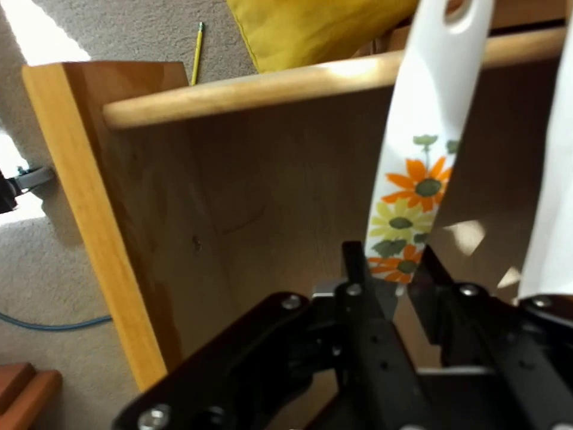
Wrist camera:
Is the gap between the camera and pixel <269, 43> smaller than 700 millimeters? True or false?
true
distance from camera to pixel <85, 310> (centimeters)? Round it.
94 centimeters
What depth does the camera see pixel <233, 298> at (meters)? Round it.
0.27 meters
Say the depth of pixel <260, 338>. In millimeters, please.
104 millimeters
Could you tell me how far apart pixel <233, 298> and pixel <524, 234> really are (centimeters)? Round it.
19 centimeters
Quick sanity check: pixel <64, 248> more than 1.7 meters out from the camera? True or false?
false
